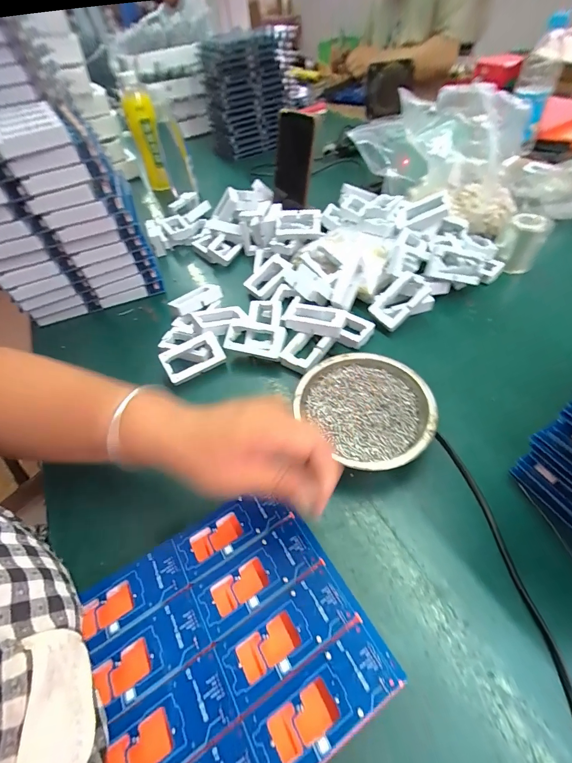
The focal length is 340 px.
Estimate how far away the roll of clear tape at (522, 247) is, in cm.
47.3
